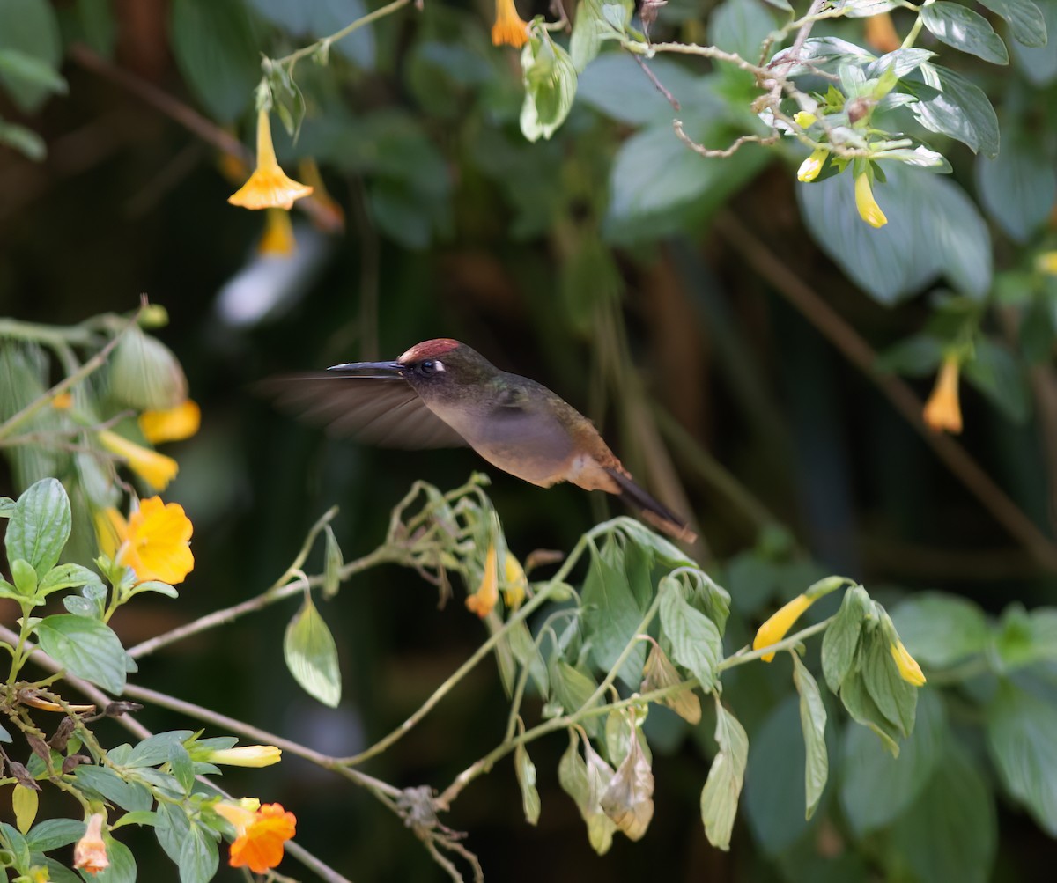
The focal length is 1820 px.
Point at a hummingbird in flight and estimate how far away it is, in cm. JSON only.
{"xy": [469, 417], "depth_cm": 36.8}
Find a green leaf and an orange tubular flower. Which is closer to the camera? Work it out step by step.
Green leaf: pixel (905, 237), depth ≈ 49.1 cm
Orange tubular flower: pixel (268, 176), depth ≈ 37.8 cm
Depths: 37.8 < 49.1
Answer: orange tubular flower
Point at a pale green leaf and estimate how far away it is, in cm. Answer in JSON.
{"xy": [724, 778], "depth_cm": 33.6}
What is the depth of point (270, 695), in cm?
65.6
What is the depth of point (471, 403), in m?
0.368
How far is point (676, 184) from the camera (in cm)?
50.4
